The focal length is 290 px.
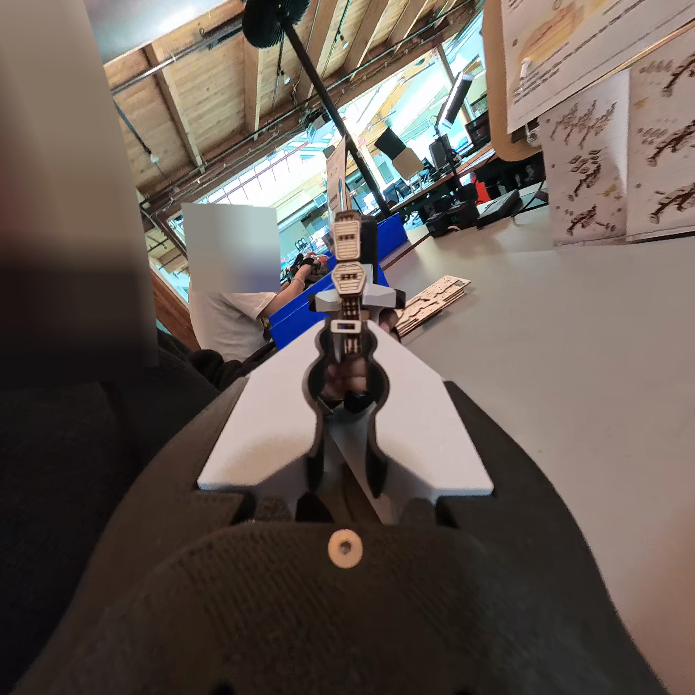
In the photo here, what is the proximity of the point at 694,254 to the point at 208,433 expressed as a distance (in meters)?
0.399

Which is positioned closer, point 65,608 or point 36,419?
point 65,608

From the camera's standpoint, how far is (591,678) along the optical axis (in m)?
0.038

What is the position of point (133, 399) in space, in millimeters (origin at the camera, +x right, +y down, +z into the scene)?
(-206, 50, 279)

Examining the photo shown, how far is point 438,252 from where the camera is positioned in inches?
29.15

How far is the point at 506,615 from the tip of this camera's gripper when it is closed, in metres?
0.124

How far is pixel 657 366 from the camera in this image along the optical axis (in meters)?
0.195

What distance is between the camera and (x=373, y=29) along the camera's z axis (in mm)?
4722

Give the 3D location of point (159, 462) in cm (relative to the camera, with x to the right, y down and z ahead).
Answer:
(-4.4, 2.7, 6.8)

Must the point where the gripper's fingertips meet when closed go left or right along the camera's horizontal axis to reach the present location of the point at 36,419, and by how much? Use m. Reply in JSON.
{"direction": "left", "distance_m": 0.222}

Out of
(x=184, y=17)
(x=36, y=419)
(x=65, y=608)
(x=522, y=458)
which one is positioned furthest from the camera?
(x=184, y=17)

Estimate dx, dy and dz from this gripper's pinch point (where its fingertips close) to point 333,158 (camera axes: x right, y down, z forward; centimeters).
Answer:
(-6.9, -89.1, 124.6)

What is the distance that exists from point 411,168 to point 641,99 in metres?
2.744

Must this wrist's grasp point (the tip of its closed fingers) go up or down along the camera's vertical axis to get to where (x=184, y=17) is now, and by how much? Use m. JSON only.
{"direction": "up", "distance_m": 2.099}

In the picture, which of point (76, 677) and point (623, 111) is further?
point (623, 111)

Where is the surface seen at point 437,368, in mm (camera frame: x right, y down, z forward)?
(105, 25, 338)

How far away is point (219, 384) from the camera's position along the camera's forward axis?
17.26 inches

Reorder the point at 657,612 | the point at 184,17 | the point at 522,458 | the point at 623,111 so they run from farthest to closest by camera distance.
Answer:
the point at 184,17
the point at 623,111
the point at 657,612
the point at 522,458

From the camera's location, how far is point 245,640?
0.040 meters

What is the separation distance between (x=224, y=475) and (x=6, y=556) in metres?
0.201

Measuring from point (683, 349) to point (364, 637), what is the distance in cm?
27.3

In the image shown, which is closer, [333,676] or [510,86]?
[333,676]

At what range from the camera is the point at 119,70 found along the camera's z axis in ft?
9.575

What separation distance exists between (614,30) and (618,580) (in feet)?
1.575

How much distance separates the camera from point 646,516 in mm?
141

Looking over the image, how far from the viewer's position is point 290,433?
7.6 cm
